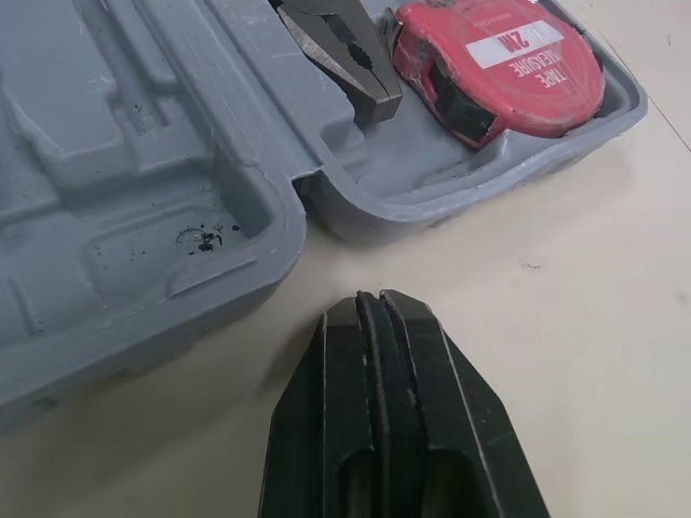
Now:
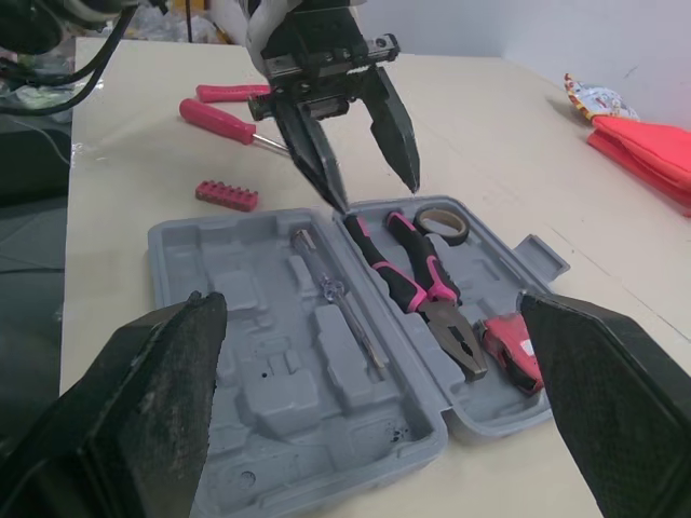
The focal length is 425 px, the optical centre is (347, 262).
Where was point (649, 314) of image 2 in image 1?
out of view
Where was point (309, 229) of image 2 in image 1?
out of view
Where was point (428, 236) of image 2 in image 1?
out of view
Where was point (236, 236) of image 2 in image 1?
out of view
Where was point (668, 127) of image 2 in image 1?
out of view
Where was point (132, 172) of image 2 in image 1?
out of view
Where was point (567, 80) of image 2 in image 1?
out of view
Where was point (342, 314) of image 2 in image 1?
out of view
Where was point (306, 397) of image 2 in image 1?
out of view
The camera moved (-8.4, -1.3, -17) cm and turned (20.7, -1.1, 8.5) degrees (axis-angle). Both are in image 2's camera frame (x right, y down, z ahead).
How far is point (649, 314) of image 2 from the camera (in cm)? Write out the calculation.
Match in image 1: out of view, so can't triangulate
Estimated depth ≈ 33.1 cm
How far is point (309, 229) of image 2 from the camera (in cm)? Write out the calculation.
Match in image 1: out of view, so can't triangulate
Estimated depth ≈ 30.5 cm
